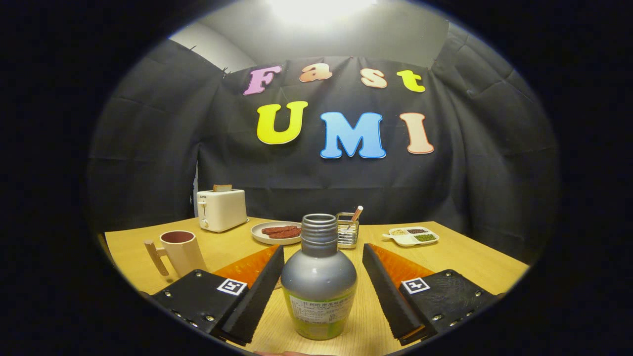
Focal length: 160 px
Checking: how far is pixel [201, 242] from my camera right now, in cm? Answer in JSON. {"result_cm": 36.8}
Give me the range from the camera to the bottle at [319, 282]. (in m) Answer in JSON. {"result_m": 0.096}
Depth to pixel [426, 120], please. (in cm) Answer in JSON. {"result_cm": 73.3}
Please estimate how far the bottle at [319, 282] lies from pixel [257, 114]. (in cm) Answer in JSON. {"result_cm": 104.0}
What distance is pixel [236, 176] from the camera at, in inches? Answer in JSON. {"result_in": 34.0}
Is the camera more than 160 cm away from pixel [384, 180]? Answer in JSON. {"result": false}
